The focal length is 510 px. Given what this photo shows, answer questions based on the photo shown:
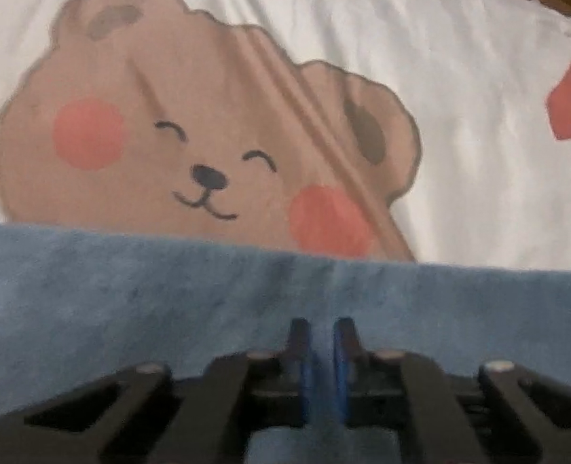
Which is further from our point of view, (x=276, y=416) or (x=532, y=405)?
(x=276, y=416)

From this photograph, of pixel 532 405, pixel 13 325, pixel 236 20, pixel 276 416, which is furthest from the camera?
pixel 236 20

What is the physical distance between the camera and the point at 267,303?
15.4 cm

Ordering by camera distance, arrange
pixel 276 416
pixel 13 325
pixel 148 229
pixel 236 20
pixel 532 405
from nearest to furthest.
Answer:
pixel 532 405
pixel 276 416
pixel 13 325
pixel 148 229
pixel 236 20

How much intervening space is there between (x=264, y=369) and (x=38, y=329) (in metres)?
0.072

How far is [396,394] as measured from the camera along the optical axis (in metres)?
0.093

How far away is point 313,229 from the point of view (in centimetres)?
21.7

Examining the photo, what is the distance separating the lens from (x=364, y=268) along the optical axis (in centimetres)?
16.7

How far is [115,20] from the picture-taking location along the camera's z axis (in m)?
0.244

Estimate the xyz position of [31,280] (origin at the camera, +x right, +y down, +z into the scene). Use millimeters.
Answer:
(-74, 15, 132)

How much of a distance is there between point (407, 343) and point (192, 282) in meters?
0.075

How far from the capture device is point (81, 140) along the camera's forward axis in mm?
212

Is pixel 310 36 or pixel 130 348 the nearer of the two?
pixel 130 348

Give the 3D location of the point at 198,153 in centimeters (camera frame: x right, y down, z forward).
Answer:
(-3.9, -3.5, 22.1)

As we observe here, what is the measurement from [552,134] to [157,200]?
22.9cm

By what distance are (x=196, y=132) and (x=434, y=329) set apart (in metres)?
0.135

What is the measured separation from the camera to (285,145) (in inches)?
9.05

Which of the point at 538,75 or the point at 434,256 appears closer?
the point at 434,256

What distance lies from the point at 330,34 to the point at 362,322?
0.581ft

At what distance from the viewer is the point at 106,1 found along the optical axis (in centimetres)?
25.0

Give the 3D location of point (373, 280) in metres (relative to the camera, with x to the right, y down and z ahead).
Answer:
(0.030, 0.017, 0.167)

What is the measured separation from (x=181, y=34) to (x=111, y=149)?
0.257ft

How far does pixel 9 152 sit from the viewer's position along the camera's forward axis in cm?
20.3
